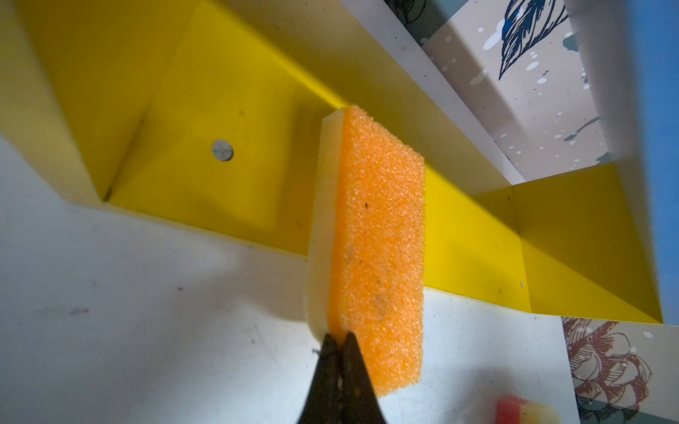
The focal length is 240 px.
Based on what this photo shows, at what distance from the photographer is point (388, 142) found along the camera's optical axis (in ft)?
0.447

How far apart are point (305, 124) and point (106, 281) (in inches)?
4.62

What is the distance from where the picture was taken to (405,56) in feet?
0.942

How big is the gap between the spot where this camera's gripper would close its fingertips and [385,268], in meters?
0.040

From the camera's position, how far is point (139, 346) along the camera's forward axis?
0.092 m

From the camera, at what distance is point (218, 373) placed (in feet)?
0.348

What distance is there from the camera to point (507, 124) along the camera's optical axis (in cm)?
47.6

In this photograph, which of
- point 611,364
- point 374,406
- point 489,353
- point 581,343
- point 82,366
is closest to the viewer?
point 374,406

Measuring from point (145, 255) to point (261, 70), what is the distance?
106 millimetres

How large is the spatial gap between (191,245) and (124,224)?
25mm

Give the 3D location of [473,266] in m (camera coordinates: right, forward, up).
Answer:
(0.151, 0.266, -0.062)

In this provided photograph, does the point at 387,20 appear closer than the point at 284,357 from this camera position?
No

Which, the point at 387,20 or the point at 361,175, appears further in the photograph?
the point at 387,20

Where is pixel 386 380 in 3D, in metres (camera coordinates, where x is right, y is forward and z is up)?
(0.021, 0.104, -0.071)

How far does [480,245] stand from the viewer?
0.287 m

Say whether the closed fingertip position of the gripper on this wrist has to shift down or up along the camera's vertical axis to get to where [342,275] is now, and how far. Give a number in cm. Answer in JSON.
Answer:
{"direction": "up", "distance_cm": 2.4}

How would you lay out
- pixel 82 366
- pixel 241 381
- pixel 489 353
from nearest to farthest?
1. pixel 82 366
2. pixel 241 381
3. pixel 489 353

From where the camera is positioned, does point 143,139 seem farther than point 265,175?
No

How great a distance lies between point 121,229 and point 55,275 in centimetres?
2.2

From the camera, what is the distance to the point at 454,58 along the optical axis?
1.225ft

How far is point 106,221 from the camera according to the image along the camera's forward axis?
0.303ft

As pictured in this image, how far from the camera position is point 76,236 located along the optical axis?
8.7 centimetres

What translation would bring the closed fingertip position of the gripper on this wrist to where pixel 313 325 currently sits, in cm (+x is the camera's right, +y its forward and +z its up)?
(-0.9, 0.4, 0.5)

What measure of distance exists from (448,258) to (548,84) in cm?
37.8

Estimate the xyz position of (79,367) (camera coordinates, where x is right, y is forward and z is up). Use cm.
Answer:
(-8.8, 8.1, -5.2)

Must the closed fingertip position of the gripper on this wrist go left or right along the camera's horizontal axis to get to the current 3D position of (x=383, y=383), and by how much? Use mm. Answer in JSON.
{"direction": "right", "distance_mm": 21}

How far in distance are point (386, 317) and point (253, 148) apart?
4.06 inches
